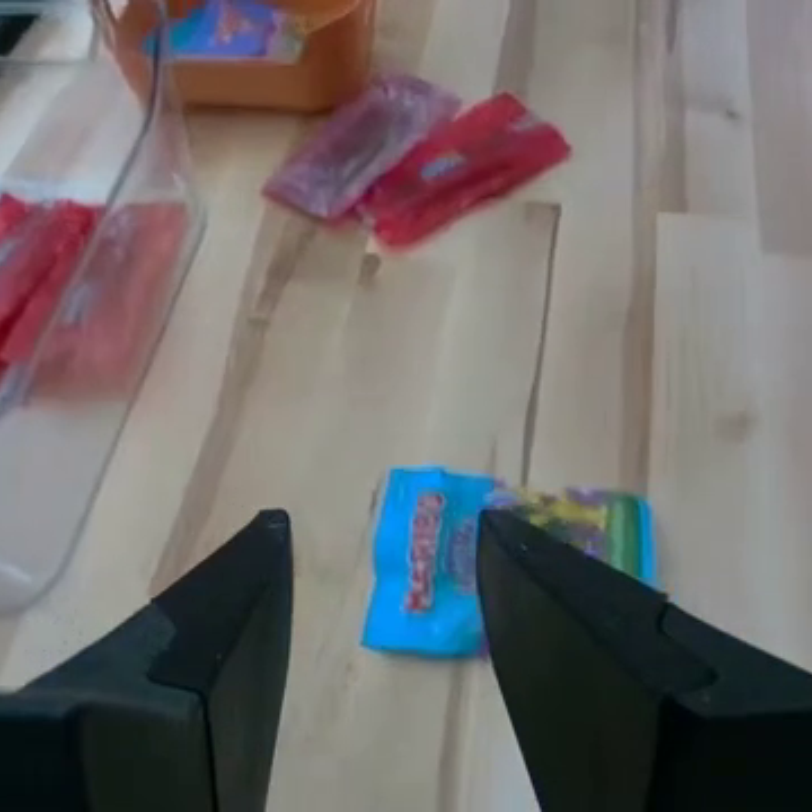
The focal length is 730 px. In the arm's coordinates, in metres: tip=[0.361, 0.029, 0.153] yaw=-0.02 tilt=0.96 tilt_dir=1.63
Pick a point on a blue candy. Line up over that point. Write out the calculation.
Blue candy: pixel (431, 560)
Where the gripper would land: (405, 741)
Error right in the picture ≈ 0.013 m
Error up in the picture ≈ 0.057 m
Picture right, in the arm's axes = (cos(yaw), sin(yaw)) = (cos(-0.02), sin(-0.02)) = (1.000, -0.020)
Picture up, in the arm's axes = (-sin(yaw), cos(yaw)) = (0.020, 1.000)
Move = error right · picture right + error up · picture up = 0.013 · (1.000, -0.020) + 0.057 · (0.020, 1.000) = (0.014, 0.057) m
Goal = tip + move = (0.361, 0.029) + (0.014, 0.057) = (0.375, 0.086) m
Distance to move = √(0.014² + 0.057²) = 0.059 m
Already lined up (within 0.02 m)? 0.059 ≥ 0.02, so no
